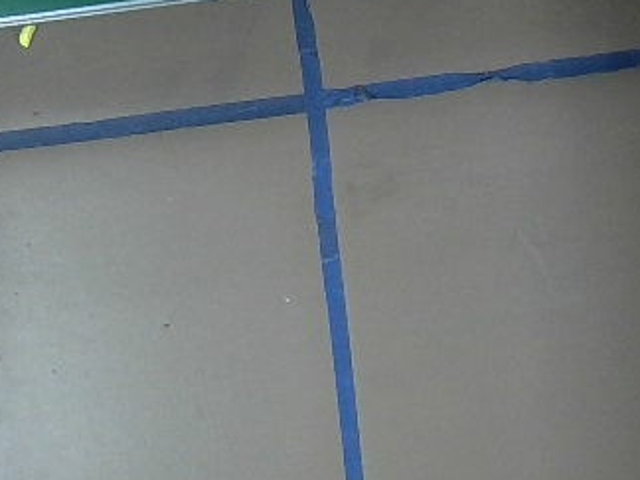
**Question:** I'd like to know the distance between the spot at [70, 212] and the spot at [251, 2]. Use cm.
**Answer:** 14.6 cm

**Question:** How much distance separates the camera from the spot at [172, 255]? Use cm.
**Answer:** 49.2 cm

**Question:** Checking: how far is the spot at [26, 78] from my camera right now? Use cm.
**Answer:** 47.6 cm

